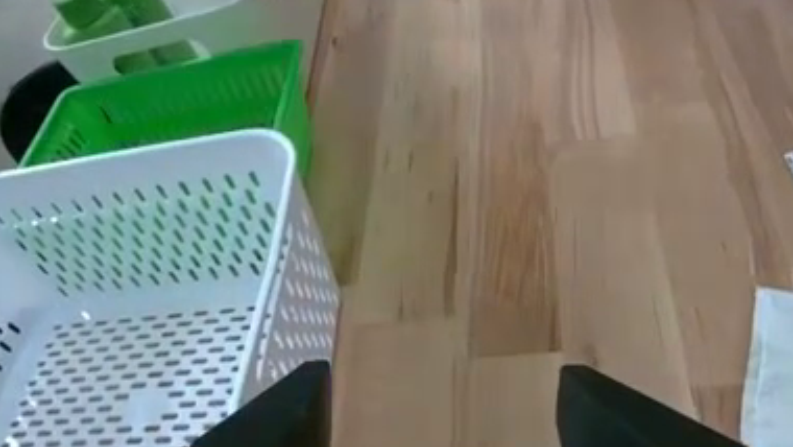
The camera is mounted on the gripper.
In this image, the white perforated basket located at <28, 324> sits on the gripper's left.
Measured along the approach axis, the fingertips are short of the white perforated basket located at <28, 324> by 223 mm.
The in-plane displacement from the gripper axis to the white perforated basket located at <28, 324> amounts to 196 mm to the left and 81 mm down.
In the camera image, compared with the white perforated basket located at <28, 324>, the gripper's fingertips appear lower.
